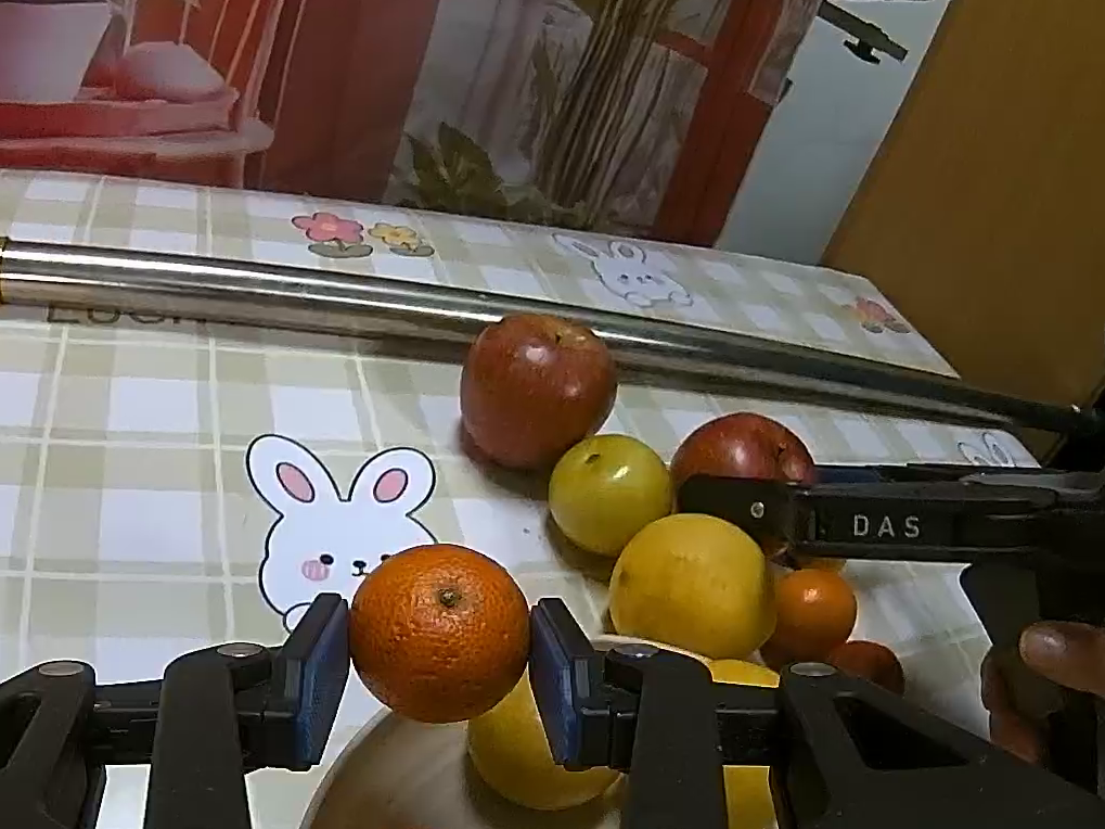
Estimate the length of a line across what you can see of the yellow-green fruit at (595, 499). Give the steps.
Actual span: about 4.6 cm
Edges: (559, 528), (654, 453)
Span in pixels = sqrt((654 - 559)^2 + (528 - 453)^2) = 121 px
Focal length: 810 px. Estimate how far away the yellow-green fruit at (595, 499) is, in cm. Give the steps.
Distance = focal length * actual span / span in pixels = 810 * 4.6 / 121 = 30.8 cm
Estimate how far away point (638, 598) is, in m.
0.259
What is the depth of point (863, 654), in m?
0.268
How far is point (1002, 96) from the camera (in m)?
0.544
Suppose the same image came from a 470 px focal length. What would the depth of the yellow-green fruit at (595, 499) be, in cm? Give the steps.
Distance = focal length * actual span / span in pixels = 470 * 4.6 / 121 = 17.9 cm
